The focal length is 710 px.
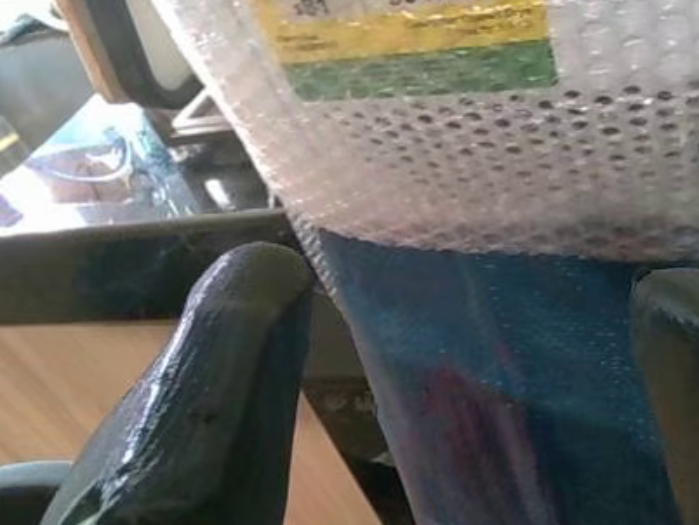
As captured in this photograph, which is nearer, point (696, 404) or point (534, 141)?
point (696, 404)

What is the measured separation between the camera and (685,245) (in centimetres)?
20.4

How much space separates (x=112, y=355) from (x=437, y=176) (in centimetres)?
45.6

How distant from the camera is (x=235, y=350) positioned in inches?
2.83

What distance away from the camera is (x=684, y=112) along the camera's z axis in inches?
6.63

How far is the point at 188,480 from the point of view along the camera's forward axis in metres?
0.06

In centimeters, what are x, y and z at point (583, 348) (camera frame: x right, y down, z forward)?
(8.5, 3.1, 25.4)

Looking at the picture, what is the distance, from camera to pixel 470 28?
0.17 m

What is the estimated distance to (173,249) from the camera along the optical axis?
0.49m

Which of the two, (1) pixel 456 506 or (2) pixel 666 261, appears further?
(1) pixel 456 506

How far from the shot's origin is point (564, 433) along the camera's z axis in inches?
11.33

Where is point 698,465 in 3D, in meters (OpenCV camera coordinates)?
(0.040, 0.024, 0.081)

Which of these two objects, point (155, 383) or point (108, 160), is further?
point (108, 160)

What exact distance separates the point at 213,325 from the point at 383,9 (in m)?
0.13

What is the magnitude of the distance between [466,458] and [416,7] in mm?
231

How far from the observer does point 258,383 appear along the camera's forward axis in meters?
0.07

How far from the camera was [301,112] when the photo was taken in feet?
0.72

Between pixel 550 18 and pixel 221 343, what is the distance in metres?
0.12

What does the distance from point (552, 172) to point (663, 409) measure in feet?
0.38

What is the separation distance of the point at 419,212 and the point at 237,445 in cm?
17.6

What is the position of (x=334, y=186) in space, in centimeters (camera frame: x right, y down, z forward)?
(-0.5, -2.6, 24.1)

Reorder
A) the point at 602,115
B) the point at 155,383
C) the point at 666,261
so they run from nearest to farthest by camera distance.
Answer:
the point at 155,383 < the point at 602,115 < the point at 666,261

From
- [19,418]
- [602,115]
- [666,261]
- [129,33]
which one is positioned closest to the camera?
[602,115]
